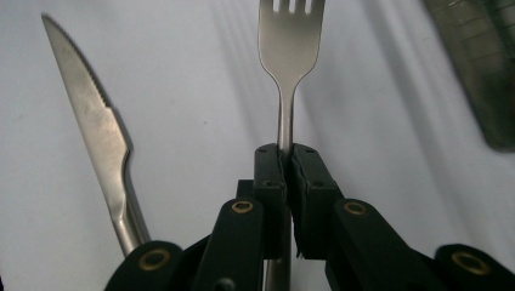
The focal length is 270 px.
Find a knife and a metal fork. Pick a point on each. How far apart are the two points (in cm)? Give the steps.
Knife: at (102, 136), depth ≈ 14.1 cm
Metal fork: at (290, 28), depth ≈ 8.4 cm
Offset in the image plane ≈ 9.9 cm
Depth offset = 14.1 − 8.4 = 5.7 cm
Straight-line distance = √(offset in the image plane² + depth offset²) = √(9.9² + 5.7²) = 11.4 cm
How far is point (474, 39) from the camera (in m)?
0.12
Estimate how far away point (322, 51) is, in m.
0.14
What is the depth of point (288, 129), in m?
0.09
